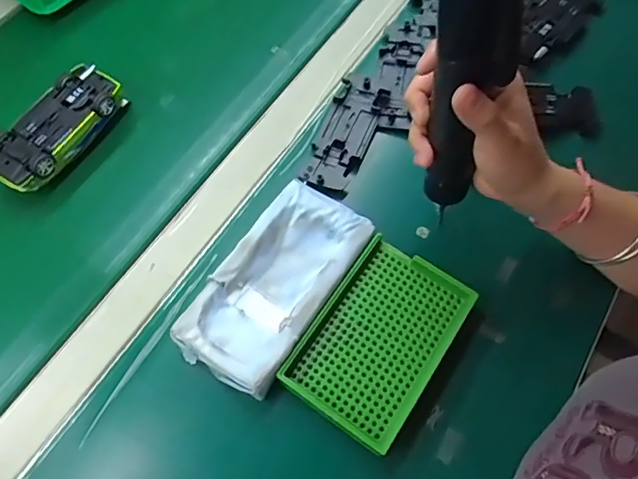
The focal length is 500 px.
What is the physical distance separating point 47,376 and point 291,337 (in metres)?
0.188

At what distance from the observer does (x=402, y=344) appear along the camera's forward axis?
0.375 metres

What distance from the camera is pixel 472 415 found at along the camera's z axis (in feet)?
1.207

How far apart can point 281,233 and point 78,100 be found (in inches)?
8.65

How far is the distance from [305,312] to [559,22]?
1.311 feet

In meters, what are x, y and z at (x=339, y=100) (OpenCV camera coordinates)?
(0.019, -0.130, 0.466)

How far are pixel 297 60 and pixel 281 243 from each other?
0.701 ft

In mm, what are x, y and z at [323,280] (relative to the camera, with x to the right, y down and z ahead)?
(3, 31, 379)

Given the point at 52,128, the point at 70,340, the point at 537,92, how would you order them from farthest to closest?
the point at 537,92 → the point at 52,128 → the point at 70,340

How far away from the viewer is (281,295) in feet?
1.265

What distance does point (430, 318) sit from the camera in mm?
384

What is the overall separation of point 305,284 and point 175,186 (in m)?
0.163

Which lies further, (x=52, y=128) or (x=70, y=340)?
(x=52, y=128)

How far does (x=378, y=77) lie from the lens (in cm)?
48.8

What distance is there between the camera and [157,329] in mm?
387

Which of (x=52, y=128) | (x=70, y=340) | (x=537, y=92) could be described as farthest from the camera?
(x=537, y=92)

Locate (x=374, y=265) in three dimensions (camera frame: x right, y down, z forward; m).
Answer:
(0.044, 0.021, 0.399)

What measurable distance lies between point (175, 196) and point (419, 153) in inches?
8.78

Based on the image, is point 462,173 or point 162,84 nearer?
point 462,173

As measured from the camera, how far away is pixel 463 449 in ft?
1.169

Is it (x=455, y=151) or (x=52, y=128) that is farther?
(x=52, y=128)

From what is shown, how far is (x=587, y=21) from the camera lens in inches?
20.32

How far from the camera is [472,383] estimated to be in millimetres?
379
